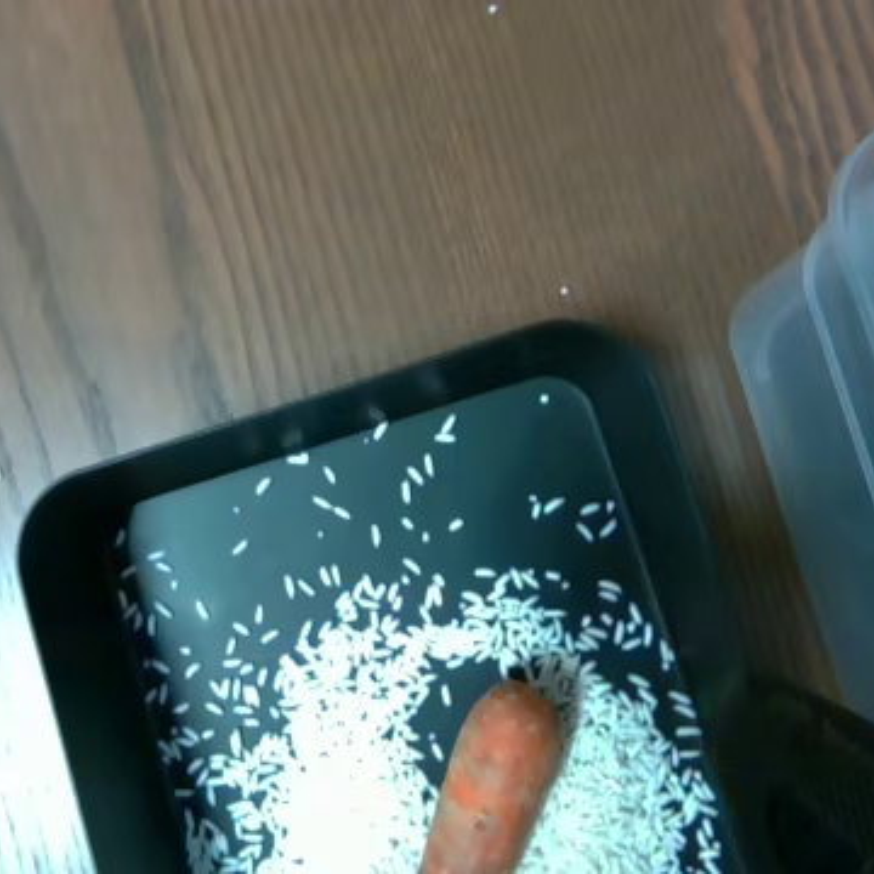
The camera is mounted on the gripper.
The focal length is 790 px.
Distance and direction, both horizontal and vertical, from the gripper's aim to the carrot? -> 4.8 cm right, 10.4 cm down
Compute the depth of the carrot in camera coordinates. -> 22.0 cm
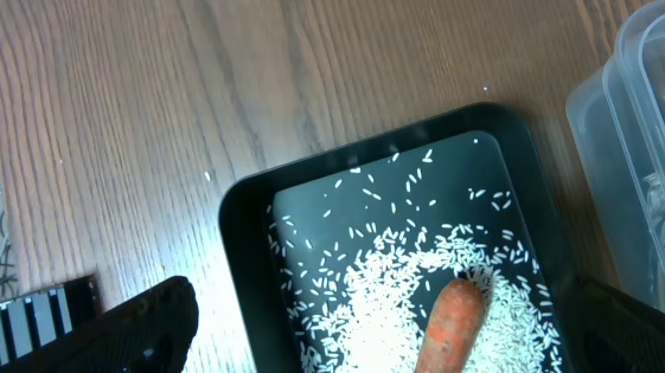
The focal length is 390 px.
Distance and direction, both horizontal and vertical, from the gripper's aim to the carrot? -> 4.9 cm right, 10.5 cm down
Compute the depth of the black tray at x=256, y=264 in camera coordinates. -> 25.1 cm
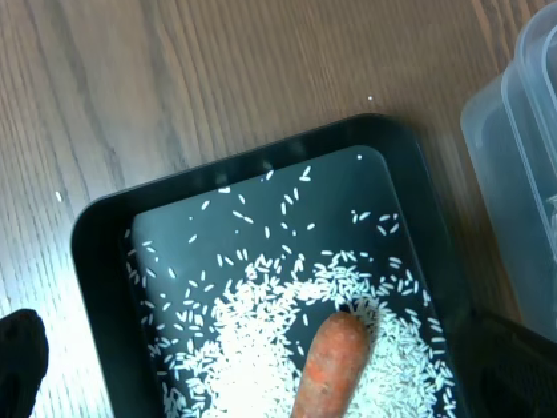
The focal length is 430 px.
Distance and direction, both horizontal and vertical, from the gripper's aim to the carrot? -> 4.9 cm right, 10.6 cm down
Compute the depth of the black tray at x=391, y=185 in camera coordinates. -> 24.6 cm
